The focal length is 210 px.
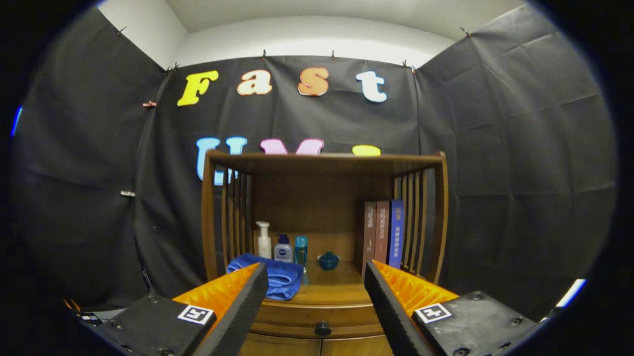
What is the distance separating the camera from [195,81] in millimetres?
1187

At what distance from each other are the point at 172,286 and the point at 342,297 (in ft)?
3.989

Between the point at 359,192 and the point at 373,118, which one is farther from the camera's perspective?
the point at 373,118

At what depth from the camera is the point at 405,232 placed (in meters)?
0.602

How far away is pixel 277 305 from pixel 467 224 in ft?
3.012

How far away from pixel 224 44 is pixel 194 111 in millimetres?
887

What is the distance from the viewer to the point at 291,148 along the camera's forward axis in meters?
1.110

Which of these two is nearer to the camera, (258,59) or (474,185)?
(474,185)

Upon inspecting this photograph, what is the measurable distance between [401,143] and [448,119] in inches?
13.47

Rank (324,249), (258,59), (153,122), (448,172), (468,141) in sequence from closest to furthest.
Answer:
(324,249) → (468,141) → (448,172) → (153,122) → (258,59)

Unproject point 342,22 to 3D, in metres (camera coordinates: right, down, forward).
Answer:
(0.252, -1.775, 1.493)

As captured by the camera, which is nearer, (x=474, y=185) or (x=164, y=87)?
(x=474, y=185)

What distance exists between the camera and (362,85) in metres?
1.247

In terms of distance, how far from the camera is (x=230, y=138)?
1103 millimetres

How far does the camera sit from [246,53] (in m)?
1.319

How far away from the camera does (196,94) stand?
115.9 cm

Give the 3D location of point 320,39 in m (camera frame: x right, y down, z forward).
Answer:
(0.032, -1.353, 1.403)

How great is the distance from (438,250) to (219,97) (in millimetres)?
1433

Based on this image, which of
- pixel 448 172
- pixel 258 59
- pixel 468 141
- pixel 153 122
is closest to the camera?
pixel 468 141

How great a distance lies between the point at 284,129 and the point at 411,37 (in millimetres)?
1795

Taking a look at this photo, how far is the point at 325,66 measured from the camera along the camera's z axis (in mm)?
1279

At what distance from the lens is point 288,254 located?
0.620 meters

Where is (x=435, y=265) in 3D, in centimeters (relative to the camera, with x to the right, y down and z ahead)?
(27.5, 23.1, 38.8)
